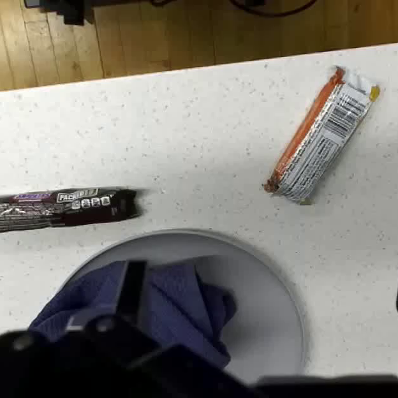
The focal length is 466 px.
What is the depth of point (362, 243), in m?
0.46
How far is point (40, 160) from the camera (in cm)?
41.5
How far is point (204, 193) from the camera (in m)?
0.43
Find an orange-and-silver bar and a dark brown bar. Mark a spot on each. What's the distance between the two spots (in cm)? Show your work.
Orange-and-silver bar: at (323, 136), depth ≈ 39.3 cm
Dark brown bar: at (57, 209), depth ≈ 40.1 cm
Gap in the image plane ≈ 23.4 cm
Depth gap = 40.1 − 39.3 = 0.8 cm
Distance = √(gap in the image plane² + depth gap²) = √(23.4² + 0.8²) = 23.4 cm
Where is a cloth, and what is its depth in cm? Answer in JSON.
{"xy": [183, 313], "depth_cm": 39.0}
